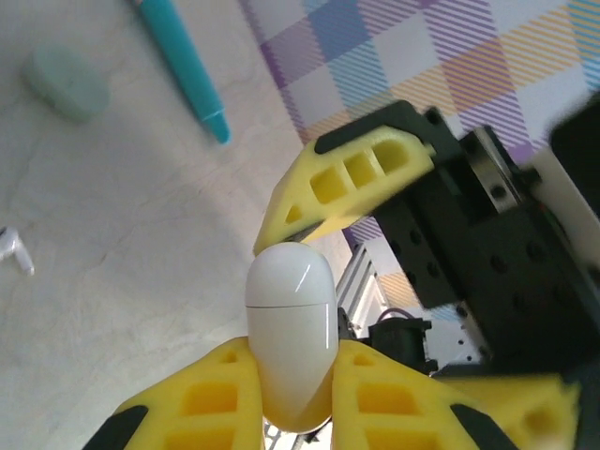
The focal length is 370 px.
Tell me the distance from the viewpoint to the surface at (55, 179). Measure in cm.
27.3

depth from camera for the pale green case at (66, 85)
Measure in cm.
27.4

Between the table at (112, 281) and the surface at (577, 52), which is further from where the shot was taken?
surface at (577, 52)

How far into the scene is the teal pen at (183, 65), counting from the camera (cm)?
40.2

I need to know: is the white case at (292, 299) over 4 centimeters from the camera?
Yes

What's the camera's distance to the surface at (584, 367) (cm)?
10.9

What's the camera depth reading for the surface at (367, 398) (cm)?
7.0

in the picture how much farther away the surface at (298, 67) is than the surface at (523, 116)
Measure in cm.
9.7

